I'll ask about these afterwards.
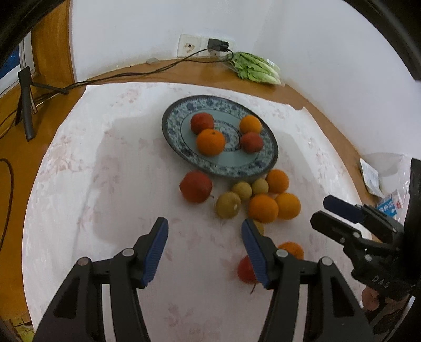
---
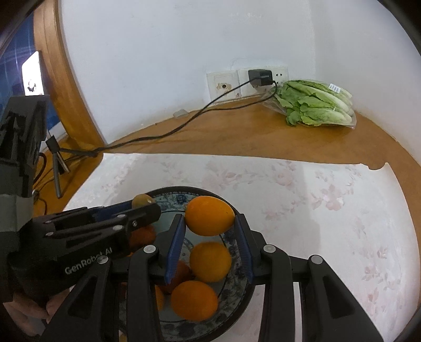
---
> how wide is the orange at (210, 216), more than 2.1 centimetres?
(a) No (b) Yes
b
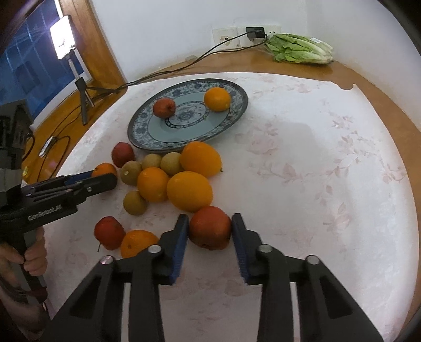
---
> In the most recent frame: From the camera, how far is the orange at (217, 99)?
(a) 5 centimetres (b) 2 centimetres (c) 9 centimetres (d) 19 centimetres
d
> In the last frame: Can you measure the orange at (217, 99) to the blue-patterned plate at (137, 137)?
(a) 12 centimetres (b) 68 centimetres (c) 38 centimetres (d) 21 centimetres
a
